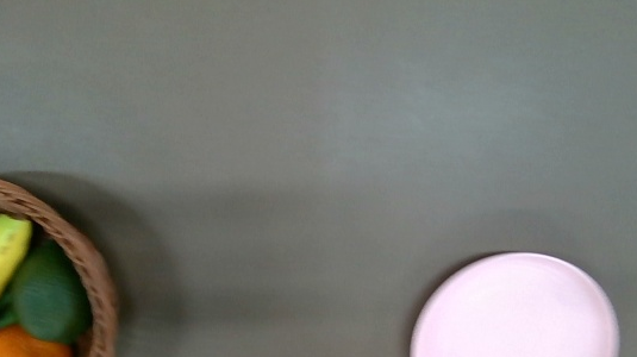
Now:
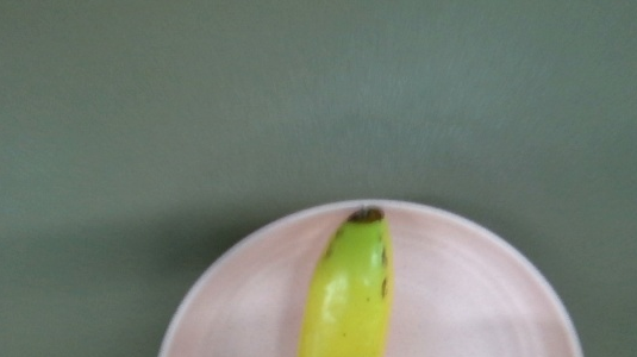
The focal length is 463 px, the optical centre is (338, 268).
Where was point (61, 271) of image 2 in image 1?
[370, 263]
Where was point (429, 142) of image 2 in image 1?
[564, 224]
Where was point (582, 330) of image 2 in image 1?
[621, 324]
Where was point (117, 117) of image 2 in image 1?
[418, 193]
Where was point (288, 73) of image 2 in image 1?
[505, 184]
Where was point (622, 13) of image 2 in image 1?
out of view
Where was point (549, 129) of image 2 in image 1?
[621, 225]
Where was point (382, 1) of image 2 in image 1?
[555, 157]
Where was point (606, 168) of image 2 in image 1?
out of view
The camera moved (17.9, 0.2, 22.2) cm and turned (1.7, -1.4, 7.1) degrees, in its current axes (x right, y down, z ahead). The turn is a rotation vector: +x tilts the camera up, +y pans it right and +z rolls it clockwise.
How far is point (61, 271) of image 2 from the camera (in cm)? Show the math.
Match in image 1: (370, 263)
Lens distortion: small
Without the rotation = (370, 263) rotated by (-1.7, 1.4, -7.1) degrees = (381, 272)
Parallax in x = 381 - 61 = 320 px
Pixels from centre = 381 - 338 = 43 px
Depth = (focal length * move right - pixels from centre * move ahead) / parallax = (463 * 17.9 - 43 * 22.2) / 320 = (8287.7 - 954.6) / 320 = 7333.1 / 320 = 22.9 cm
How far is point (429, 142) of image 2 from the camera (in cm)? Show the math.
Match in image 1: (564, 224)
Lens distortion: small
Without the rotation = (564, 224) rotated by (-1.7, 1.4, -7.1) degrees = (571, 209)
Parallax in x = 571 - 429 = 142 px
Pixels from centre = 571 - 338 = 233 px
Depth = (focal length * move right - pixels from centre * move ahead) / parallax = (463 * 17.9 - 233 * 22.2) / 142 = (8287.7 - 5172.6) / 142 = 3115.1 / 142 = 21.9 cm
